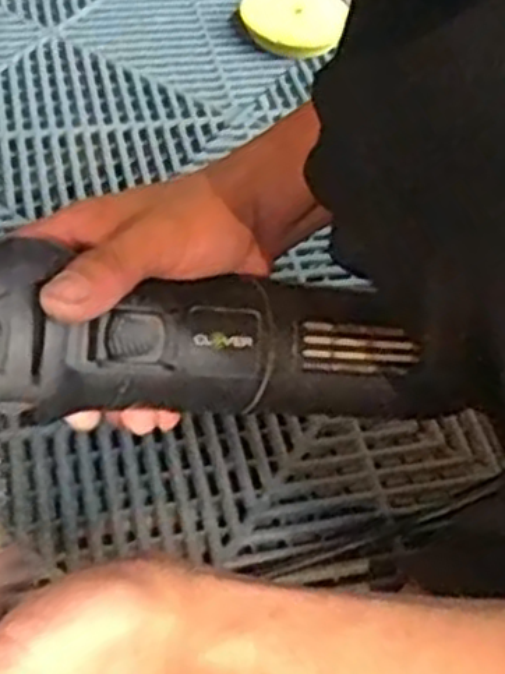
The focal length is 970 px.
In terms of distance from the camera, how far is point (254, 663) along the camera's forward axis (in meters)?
0.32

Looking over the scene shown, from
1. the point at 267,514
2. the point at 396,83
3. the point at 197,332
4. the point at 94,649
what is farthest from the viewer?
the point at 267,514

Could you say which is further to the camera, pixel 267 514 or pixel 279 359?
pixel 267 514

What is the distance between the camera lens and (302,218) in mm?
441

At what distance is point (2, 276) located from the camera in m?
0.37

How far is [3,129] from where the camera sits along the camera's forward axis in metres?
0.76

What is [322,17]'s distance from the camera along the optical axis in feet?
2.76

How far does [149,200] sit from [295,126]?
77 mm

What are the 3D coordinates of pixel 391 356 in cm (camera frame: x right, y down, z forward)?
(6.1, 0.8, 43.5)

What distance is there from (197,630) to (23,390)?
112mm

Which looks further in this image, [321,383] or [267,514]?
[267,514]

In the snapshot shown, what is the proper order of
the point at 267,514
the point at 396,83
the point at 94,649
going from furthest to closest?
the point at 267,514, the point at 94,649, the point at 396,83

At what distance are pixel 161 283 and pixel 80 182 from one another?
0.36 meters

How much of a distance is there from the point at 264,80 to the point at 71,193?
0.682 feet

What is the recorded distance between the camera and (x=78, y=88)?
799 millimetres

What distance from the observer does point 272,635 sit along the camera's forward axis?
1.068 feet

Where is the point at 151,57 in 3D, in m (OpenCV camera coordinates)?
(-0.088, -0.244, 0.830)

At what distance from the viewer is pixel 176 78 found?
2.672ft

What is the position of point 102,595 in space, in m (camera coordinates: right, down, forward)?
(-0.049, 0.083, 0.324)

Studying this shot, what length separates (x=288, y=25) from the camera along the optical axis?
2.742ft

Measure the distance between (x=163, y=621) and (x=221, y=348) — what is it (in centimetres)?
11.8

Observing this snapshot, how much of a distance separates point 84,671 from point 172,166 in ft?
1.64
